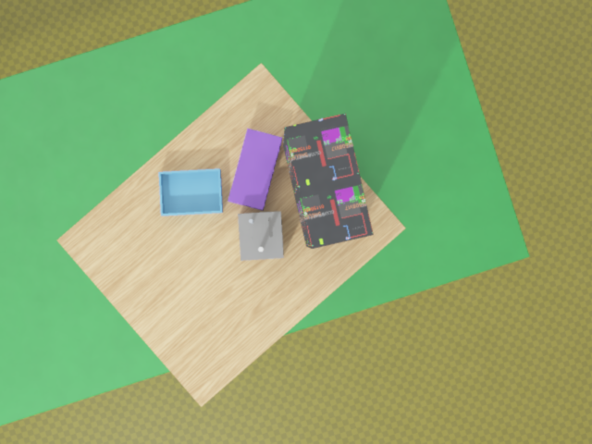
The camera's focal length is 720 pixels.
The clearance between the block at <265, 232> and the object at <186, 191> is 28 mm.
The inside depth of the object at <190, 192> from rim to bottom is 19 mm.
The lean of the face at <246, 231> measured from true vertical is 90 degrees.
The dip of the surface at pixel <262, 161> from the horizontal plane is 0 degrees.
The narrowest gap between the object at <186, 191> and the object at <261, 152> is 11 mm.
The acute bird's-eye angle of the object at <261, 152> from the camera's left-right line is 75 degrees.
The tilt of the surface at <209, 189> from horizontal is 0 degrees.
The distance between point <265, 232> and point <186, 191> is 160 mm.
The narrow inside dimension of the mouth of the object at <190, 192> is 67 mm.
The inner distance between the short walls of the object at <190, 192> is 97 mm.
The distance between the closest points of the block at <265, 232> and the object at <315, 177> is 29 mm.
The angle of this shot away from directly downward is 2 degrees.
